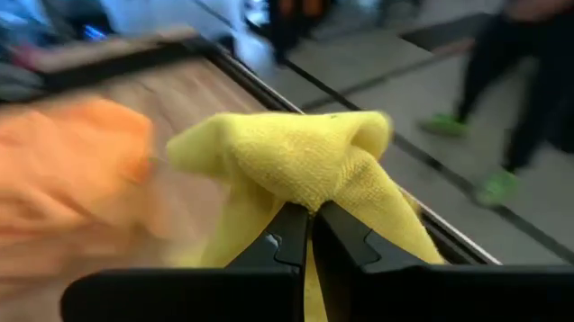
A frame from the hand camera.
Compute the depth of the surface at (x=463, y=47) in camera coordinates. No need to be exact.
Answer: 2.64 m
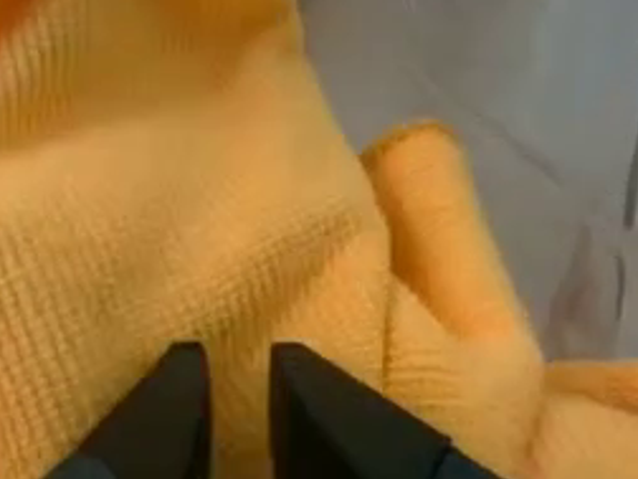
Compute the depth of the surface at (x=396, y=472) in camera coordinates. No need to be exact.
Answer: 0.07 m
